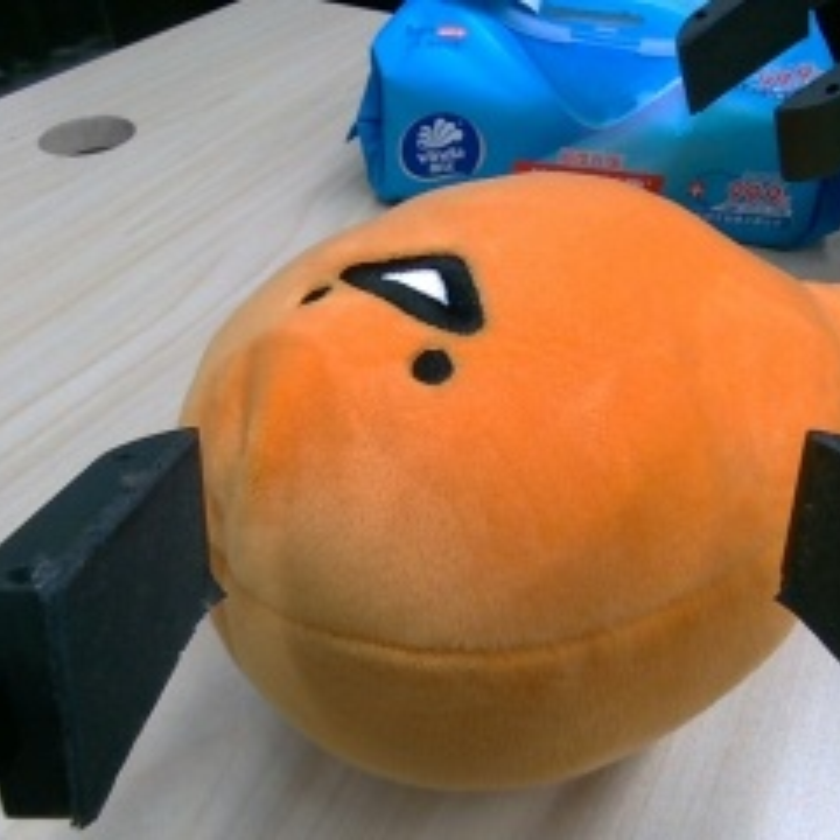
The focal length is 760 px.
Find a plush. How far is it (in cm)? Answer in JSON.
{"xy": [509, 393], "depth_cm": 10.7}
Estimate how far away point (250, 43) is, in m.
0.499
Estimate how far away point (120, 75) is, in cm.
46.2
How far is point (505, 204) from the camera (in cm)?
13.4
